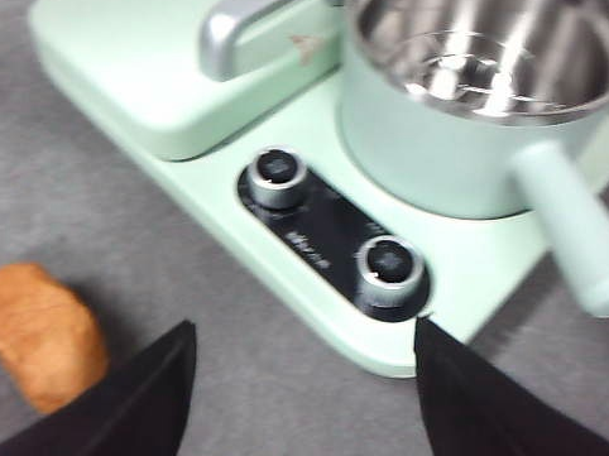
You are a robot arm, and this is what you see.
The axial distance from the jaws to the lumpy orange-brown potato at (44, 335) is 5.8in.
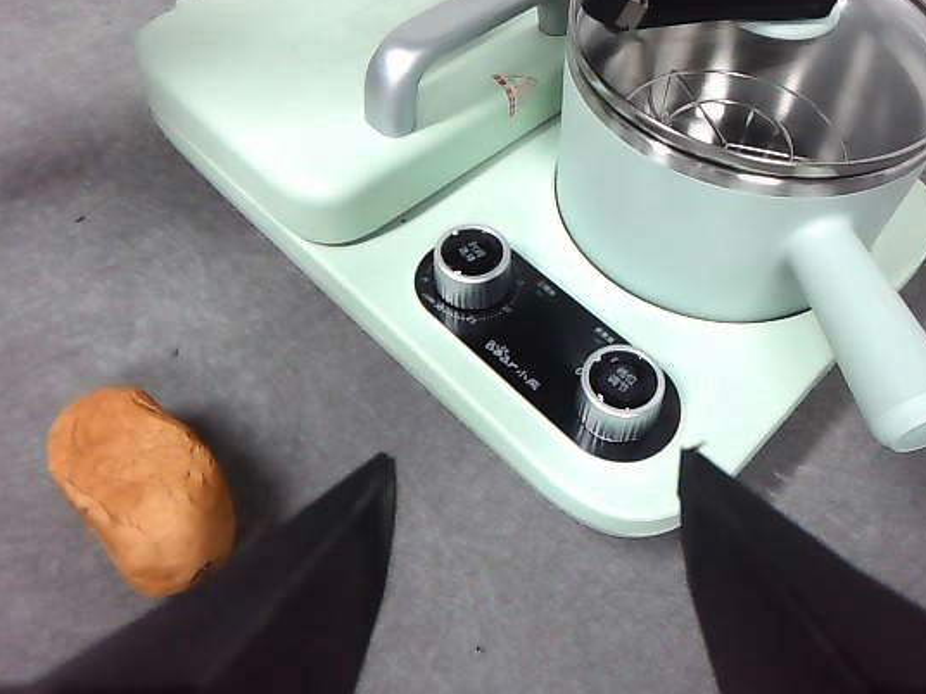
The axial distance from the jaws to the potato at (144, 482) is 5.7in.
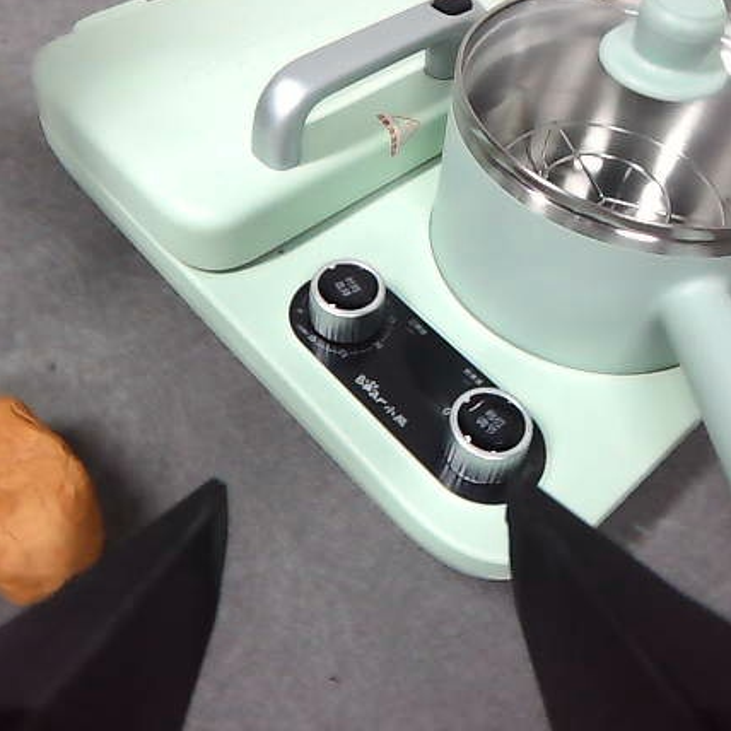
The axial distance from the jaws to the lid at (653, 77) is 7.7in.
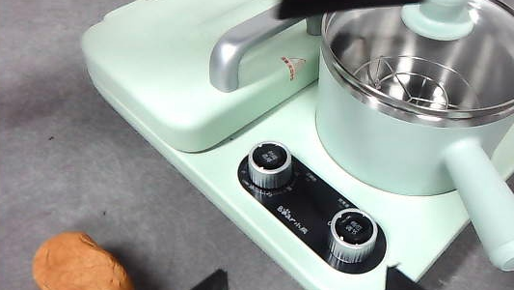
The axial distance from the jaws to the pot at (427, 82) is 10.7in.
